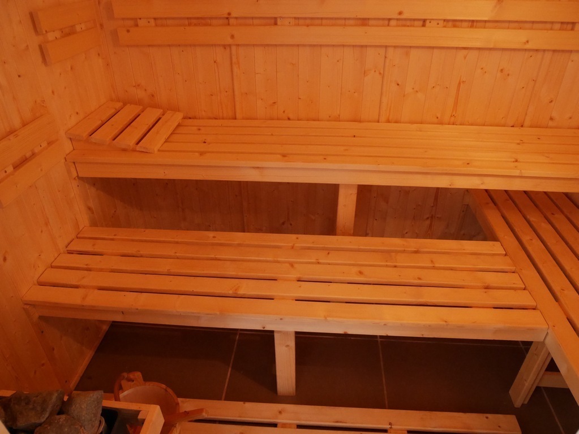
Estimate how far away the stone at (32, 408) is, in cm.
74.2
